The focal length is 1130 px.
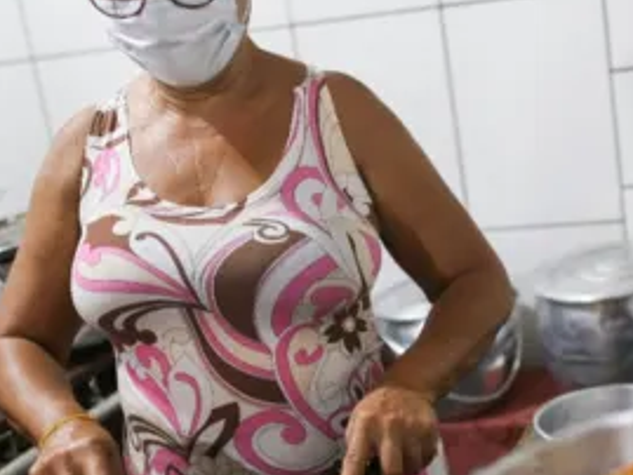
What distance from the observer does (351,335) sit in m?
1.55

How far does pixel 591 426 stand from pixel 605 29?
1.83 metres

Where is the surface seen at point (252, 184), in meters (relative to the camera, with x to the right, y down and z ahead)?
(-0.08, -0.07, 1.51)

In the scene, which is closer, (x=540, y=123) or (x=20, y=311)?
(x=20, y=311)

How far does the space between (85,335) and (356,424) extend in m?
1.24

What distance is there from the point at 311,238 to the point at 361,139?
0.55 ft

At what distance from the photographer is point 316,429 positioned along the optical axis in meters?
1.51

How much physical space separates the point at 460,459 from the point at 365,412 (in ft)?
3.44

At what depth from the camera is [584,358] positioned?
82.2 inches

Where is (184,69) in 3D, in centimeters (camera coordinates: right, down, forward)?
(-17, -22, 153)

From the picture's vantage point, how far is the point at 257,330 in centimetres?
150

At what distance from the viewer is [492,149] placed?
8.26 feet

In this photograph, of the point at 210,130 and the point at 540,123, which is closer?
the point at 210,130

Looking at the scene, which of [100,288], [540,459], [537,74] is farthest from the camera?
[537,74]

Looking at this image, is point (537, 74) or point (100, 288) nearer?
point (100, 288)

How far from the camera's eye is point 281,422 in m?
1.51

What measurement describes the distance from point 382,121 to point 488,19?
0.98 meters

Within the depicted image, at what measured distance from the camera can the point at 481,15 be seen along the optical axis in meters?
2.47

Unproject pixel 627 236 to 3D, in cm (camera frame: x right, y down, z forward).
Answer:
(69, 0, 245)

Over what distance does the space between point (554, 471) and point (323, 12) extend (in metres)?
2.05

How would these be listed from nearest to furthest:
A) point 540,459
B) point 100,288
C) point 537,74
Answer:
point 540,459 < point 100,288 < point 537,74

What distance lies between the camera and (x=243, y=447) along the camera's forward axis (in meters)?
1.52

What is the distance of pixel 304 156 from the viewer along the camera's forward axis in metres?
1.51
